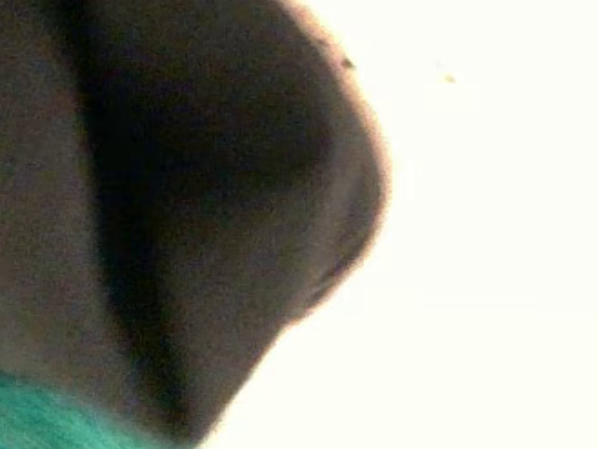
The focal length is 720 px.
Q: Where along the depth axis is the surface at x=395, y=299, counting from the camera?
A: 56.0 cm
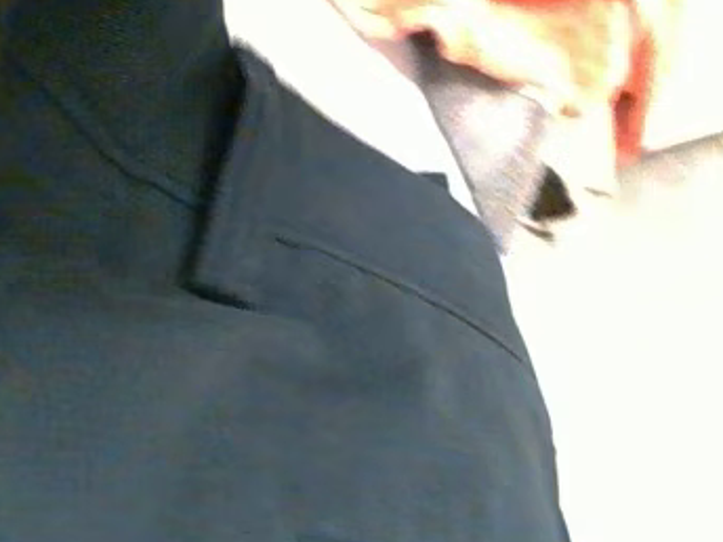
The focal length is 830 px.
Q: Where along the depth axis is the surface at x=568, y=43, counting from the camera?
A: 57.3 cm
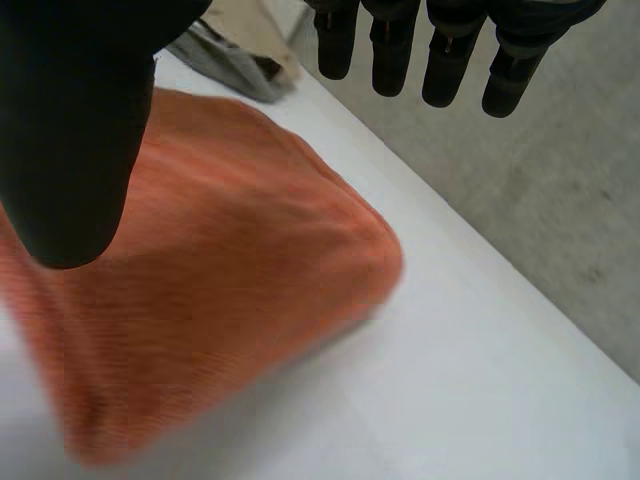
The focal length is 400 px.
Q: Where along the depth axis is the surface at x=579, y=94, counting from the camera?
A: 58.6 cm
